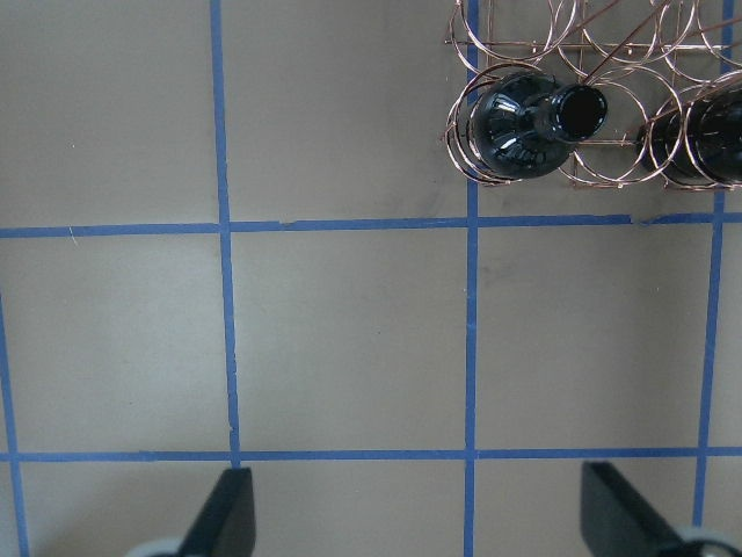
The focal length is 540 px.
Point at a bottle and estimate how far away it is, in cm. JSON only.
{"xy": [524, 127], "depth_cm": 33.6}
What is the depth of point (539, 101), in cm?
31.9
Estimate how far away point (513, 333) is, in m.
0.54
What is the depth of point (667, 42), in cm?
50.1
